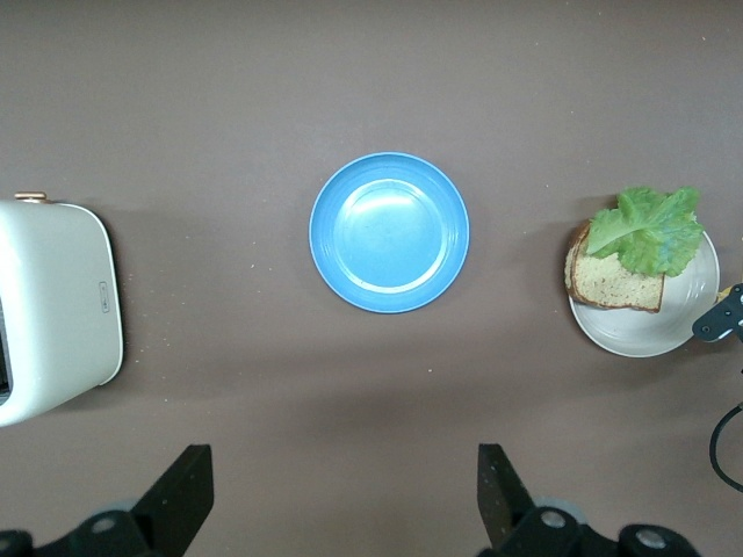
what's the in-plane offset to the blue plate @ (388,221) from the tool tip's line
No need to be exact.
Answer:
right 26 millimeters and up 105 millimeters
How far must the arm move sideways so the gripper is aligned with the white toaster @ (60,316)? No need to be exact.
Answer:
left 313 millimeters
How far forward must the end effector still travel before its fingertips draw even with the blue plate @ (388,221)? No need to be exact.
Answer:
421 millimeters
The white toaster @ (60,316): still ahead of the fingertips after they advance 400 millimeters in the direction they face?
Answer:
no
